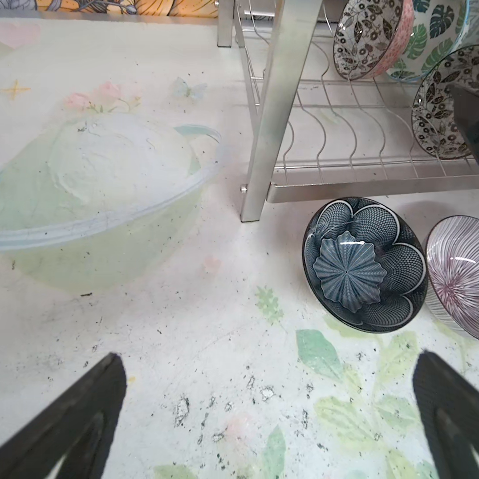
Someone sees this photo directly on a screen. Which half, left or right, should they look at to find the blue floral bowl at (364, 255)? right
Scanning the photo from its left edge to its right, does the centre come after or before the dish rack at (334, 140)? before
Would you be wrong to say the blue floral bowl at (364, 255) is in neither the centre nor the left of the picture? no
